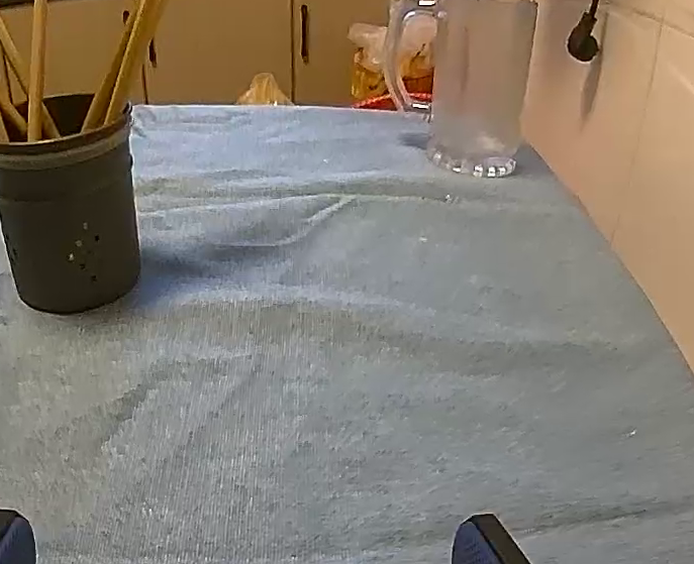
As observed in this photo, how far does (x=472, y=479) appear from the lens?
243 millimetres

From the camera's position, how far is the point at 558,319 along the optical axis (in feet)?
1.127

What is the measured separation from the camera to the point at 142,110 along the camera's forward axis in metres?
0.590

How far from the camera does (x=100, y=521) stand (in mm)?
207

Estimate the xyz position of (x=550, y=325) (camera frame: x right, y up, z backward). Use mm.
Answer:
(115, -22, -337)

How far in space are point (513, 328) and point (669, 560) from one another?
0.153 metres

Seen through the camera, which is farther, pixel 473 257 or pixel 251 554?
pixel 473 257

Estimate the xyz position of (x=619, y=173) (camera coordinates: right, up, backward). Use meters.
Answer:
(0.303, 0.124, -0.633)

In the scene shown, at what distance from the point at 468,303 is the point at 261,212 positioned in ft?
0.504

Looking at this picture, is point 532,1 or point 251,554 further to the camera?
point 532,1

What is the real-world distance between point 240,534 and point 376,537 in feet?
0.165

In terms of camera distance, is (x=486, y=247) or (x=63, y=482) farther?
(x=486, y=247)

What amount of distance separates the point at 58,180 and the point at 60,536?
163 millimetres

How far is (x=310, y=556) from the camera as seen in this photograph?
20.7 centimetres

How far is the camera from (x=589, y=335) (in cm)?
33.3

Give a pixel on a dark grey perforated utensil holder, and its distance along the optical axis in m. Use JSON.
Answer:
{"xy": [65, 218], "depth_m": 0.280}

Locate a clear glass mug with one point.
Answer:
(480,84)

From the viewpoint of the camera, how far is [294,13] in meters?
1.381

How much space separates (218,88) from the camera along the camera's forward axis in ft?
4.821

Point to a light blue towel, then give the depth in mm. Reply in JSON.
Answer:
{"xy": [305, 381], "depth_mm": 282}
